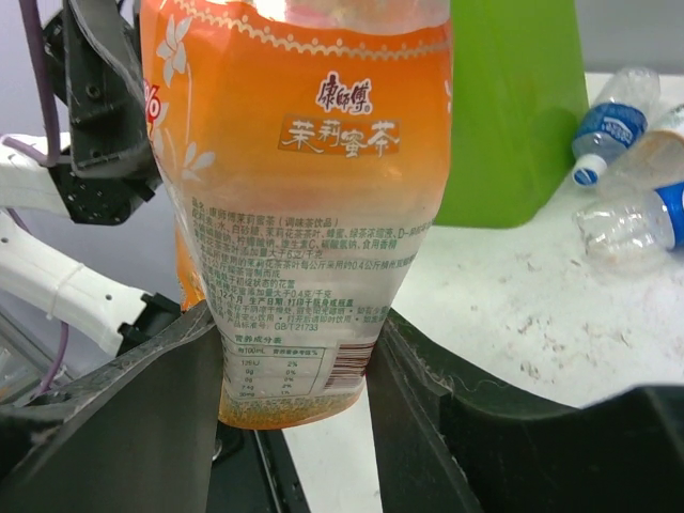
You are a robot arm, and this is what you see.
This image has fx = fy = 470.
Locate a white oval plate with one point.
I can't spot any white oval plate.
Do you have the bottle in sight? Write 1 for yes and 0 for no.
1
